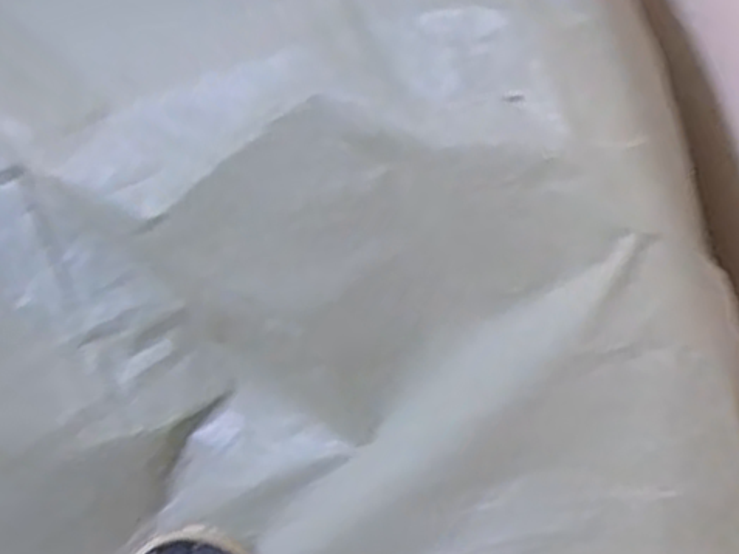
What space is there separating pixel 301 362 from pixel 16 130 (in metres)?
0.194

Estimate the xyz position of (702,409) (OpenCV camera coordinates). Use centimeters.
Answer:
(15.5, 6.2, 48.1)

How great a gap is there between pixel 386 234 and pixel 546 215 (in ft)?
0.255

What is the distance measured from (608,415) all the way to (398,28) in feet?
0.680

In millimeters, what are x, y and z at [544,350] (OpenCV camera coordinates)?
(84, 36, 499)

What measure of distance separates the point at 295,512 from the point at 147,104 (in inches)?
9.66

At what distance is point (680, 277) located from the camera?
0.469 metres

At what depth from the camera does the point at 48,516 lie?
0.583 meters

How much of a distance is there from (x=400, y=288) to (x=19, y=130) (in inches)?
8.66

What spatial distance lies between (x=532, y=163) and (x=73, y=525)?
33.3 centimetres

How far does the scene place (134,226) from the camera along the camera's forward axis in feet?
1.695

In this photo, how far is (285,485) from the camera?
0.595m

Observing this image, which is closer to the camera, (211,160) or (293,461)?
(211,160)

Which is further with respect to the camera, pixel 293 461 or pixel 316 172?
pixel 293 461

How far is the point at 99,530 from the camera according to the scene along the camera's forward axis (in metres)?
0.594

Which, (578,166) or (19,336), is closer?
(578,166)

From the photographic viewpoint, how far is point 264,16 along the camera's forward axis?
19.99 inches

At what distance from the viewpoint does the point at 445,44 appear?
474mm

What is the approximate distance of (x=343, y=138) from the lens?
48.6 cm

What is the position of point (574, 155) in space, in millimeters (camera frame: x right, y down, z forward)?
(91, -54, 466)

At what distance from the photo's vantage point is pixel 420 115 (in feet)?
1.551
